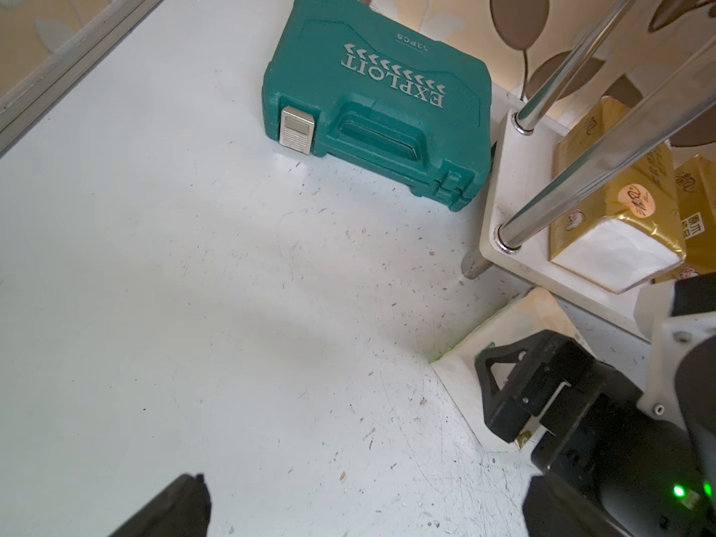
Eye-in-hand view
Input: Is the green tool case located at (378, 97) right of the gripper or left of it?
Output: right
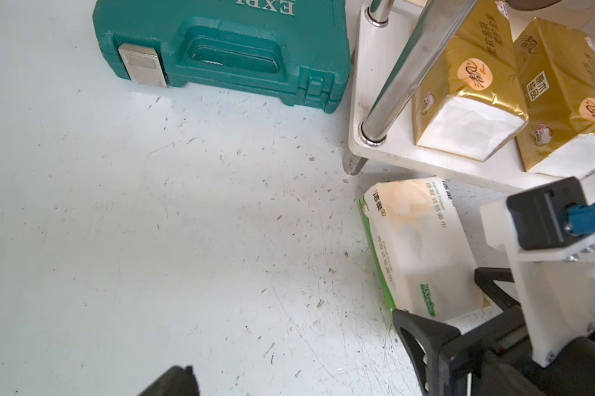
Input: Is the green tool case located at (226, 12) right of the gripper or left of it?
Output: left
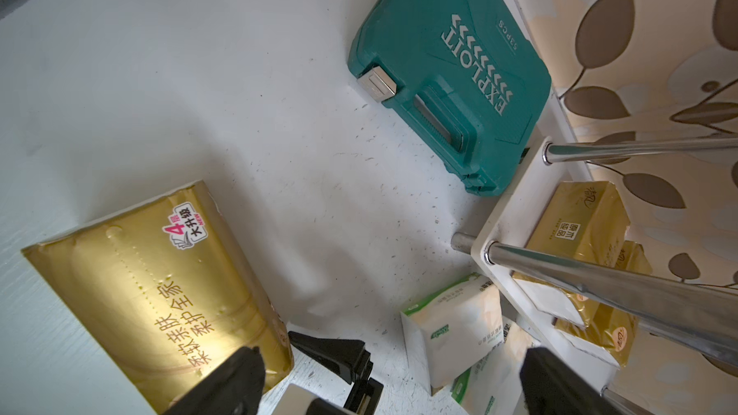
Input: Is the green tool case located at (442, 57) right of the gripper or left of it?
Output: right
